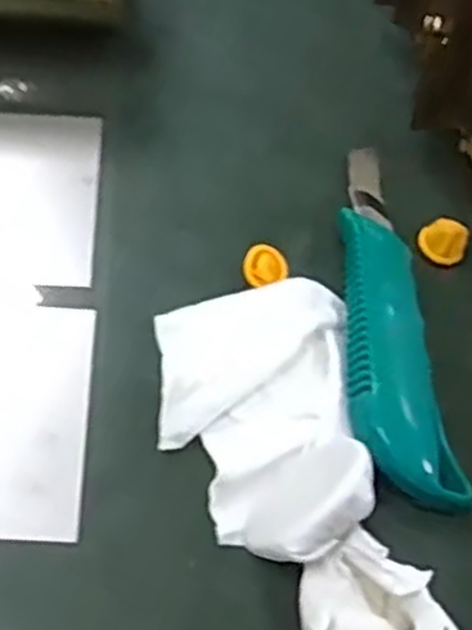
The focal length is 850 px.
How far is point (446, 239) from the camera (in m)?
0.379
